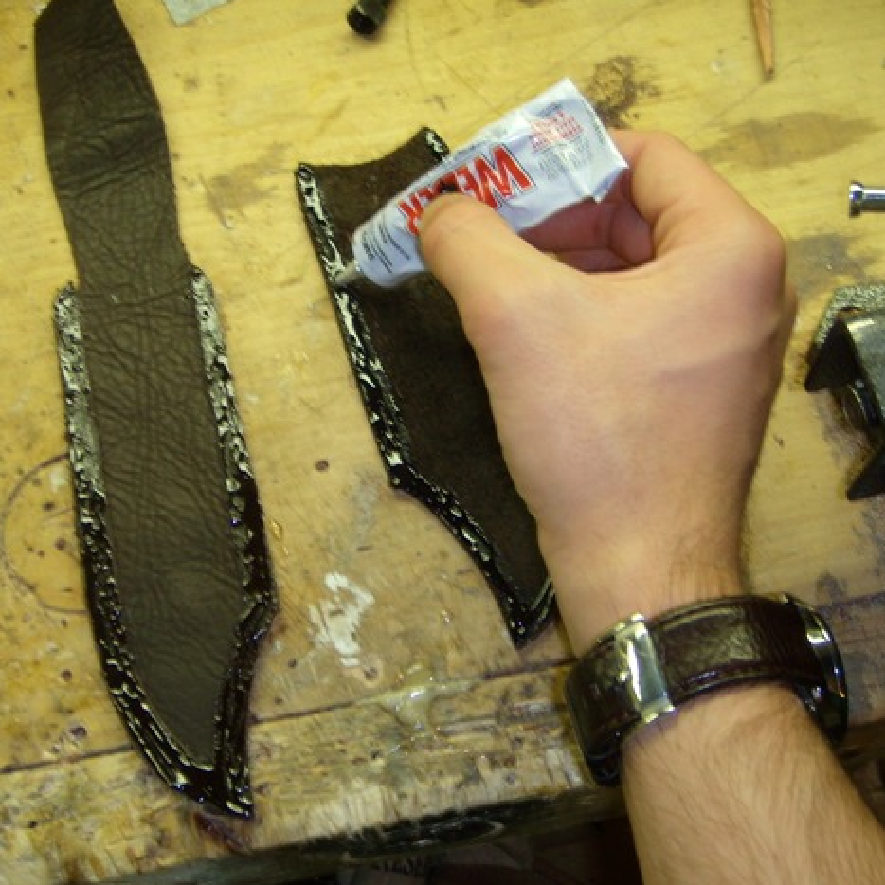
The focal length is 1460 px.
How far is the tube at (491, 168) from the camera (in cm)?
50.6
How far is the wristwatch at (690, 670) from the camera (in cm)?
40.2
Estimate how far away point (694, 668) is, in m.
0.38
